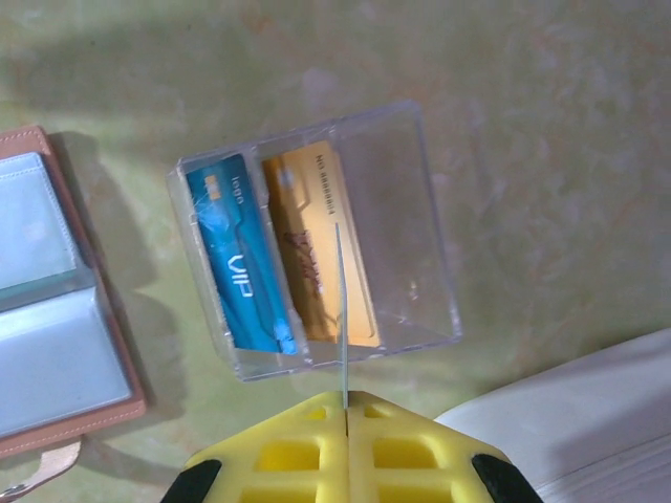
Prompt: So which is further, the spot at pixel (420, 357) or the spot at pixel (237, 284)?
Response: The spot at pixel (420, 357) is the farther one.

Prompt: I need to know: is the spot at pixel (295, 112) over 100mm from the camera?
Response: yes

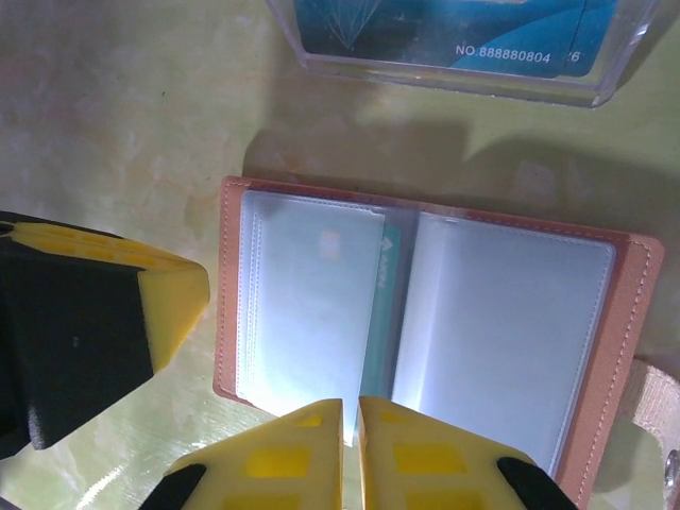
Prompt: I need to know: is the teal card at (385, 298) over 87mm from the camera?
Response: yes

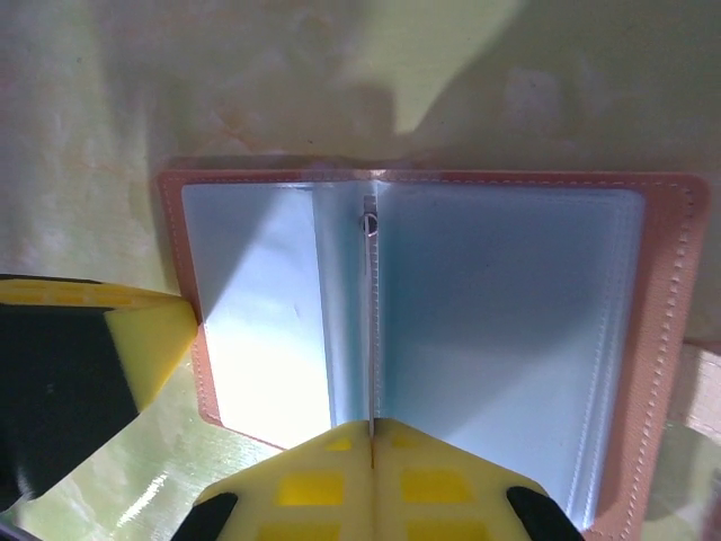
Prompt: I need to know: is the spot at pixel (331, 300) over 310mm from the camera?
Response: no

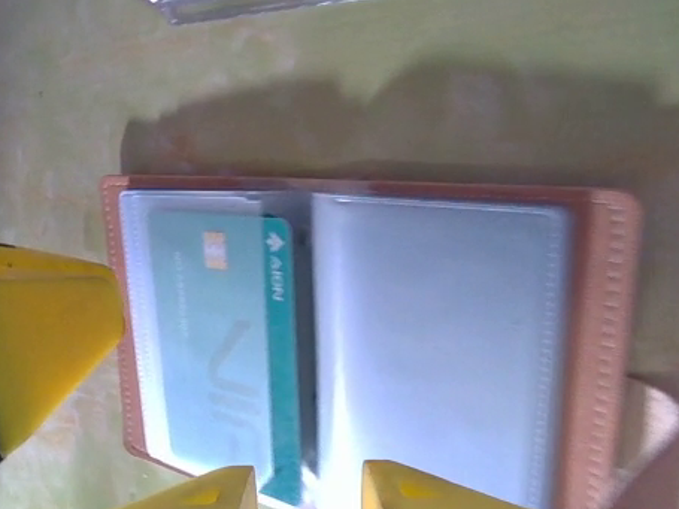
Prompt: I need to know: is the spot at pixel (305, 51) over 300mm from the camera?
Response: no

